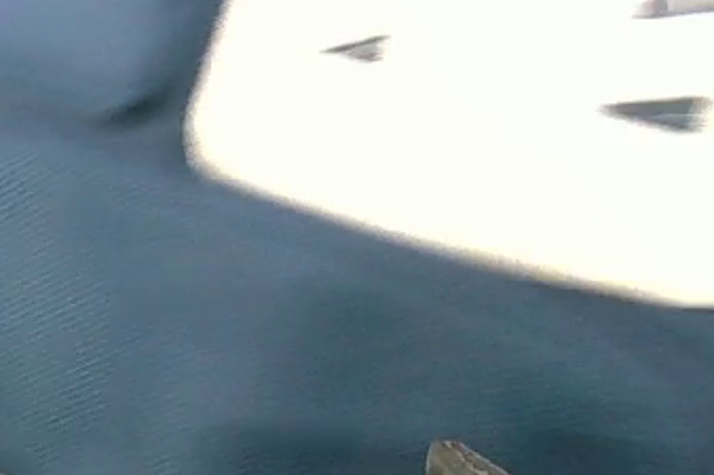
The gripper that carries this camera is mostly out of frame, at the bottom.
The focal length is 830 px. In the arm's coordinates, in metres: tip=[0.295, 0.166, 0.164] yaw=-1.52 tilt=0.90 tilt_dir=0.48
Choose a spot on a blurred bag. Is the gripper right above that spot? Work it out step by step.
Blurred bag: pixel (186, 328)
Where the gripper would land: (296, 428)
Gap right in the image ≈ -0.026 m
Gap up in the image ≈ 0.022 m
Image right, in the arm's axes = (cos(yaw), sin(yaw)) = (cos(-1.52), sin(-1.52)) = (0.051, -0.999)
Image up, in the arm's axes = (-sin(yaw), cos(yaw)) = (0.999, 0.051)
Move = gap right × image right + gap up × image up = -0.026 × (0.051, -0.999) + 0.022 × (0.999, 0.051) = (0.021, 0.027) m
Target = tip + move = (0.295, 0.166) + (0.021, 0.027) = (0.316, 0.193) m
Length of the move = √(0.021² + 0.027²) = 0.034 m
Lined up (within 0.02 m)? 0.034 ≥ 0.02, so no
